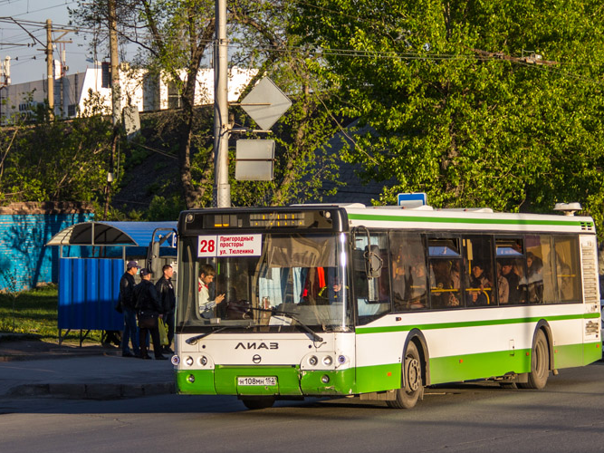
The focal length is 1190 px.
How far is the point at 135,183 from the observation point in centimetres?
6069

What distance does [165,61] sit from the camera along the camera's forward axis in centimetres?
3491

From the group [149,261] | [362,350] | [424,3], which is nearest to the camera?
[362,350]

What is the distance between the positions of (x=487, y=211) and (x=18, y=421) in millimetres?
7291

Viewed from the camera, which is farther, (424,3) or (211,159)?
(211,159)

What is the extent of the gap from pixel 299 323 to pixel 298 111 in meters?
21.6

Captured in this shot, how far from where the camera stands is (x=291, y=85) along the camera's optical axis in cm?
3440

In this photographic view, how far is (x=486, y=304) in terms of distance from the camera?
16.7 m

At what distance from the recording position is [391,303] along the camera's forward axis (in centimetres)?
1455

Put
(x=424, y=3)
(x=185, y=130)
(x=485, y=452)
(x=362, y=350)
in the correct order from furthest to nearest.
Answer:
1. (x=185, y=130)
2. (x=424, y=3)
3. (x=362, y=350)
4. (x=485, y=452)

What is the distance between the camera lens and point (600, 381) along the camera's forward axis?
19.0 m

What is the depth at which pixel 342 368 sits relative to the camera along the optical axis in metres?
13.7

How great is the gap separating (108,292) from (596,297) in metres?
9.75

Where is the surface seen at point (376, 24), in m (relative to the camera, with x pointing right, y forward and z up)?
(1.83, 29.23, 4.96)

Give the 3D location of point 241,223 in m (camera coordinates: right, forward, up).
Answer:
(-0.72, 14.26, 0.04)

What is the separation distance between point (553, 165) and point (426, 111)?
17.2 ft

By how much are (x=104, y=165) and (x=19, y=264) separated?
16.1ft

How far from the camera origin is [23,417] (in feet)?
49.2

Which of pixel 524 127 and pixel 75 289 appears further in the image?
pixel 524 127

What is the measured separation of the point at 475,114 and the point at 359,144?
3.36m

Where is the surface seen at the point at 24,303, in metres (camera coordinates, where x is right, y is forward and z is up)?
(-8.14, 35.36, -2.27)

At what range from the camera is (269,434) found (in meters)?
12.9

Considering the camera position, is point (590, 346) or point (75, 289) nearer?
point (590, 346)
